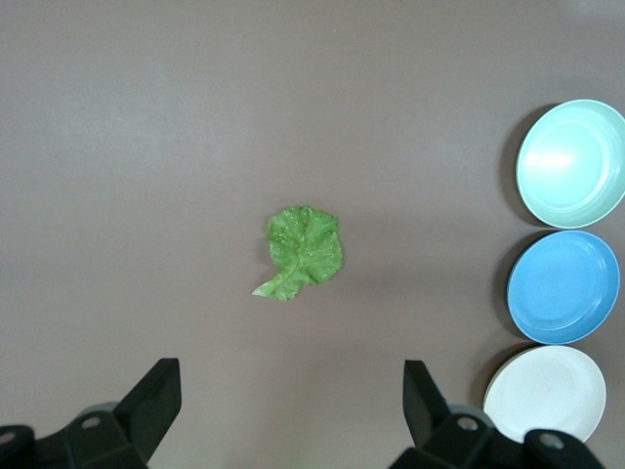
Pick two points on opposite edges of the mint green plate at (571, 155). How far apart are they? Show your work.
True size ~ 19.9 cm
Opposite edges: (570, 101), (570, 228)
Size in pixels = 228 - 101 = 127 px
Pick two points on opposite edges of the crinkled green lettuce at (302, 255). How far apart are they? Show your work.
True size ~ 14.4 cm
Opposite edges: (292, 297), (313, 209)
Size in pixels = sqrt((313 - 292)**2 + (297 - 209)**2) = 90 px
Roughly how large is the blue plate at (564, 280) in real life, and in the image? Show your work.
True size ~ 20.0 cm
Opposite edges: (521, 330), (606, 244)
Size in pixels = sqrt((606 - 521)**2 + (330 - 244)**2) = 121 px
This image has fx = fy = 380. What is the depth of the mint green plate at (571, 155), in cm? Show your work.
Depth = focal length * true size / size in pixels = 380 * 19.9 / 127 = 59.5 cm
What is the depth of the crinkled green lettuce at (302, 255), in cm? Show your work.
Depth = focal length * true size / size in pixels = 380 * 14.4 / 90 = 60.8 cm
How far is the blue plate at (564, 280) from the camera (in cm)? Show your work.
Depth = focal length * true size / size in pixels = 380 * 20.0 / 121 = 62.8 cm
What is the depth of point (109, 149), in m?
0.545
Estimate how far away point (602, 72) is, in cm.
59.5
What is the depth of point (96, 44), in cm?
52.0
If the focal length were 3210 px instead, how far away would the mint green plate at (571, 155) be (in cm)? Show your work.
Depth = focal length * true size / size in pixels = 3210 * 19.9 / 127 = 503.0 cm
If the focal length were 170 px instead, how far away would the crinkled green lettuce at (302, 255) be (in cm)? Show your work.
Depth = focal length * true size / size in pixels = 170 * 14.4 / 90 = 27.2 cm
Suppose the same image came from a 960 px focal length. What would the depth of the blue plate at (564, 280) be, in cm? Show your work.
Depth = focal length * true size / size in pixels = 960 * 20.0 / 121 = 158.7 cm
